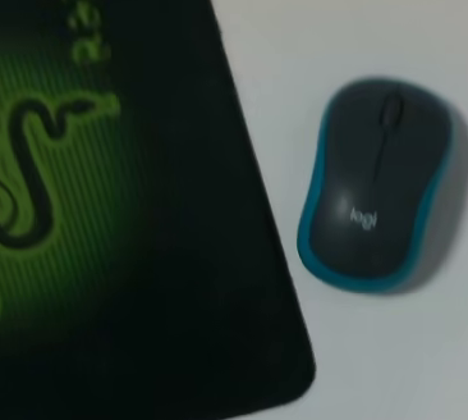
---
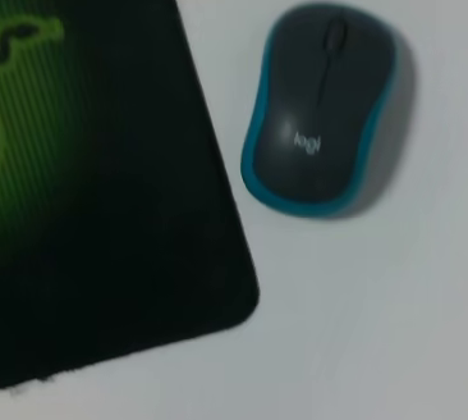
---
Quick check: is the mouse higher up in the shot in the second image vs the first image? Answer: yes
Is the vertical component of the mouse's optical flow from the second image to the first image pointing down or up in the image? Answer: down
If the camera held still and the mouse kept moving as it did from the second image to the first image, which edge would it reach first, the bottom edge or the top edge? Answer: the bottom edge
